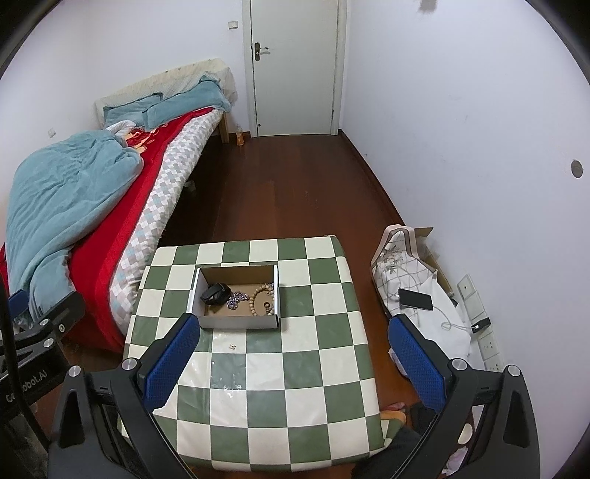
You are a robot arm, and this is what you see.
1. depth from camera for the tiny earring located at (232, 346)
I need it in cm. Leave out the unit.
44
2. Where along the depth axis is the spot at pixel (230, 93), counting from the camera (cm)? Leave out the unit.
173
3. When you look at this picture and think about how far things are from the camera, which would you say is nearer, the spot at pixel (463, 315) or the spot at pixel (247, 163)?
spot at pixel (463, 315)
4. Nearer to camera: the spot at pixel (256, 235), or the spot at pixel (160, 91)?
spot at pixel (256, 235)
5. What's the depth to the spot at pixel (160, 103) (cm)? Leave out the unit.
148
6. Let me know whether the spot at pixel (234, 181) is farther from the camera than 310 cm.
no
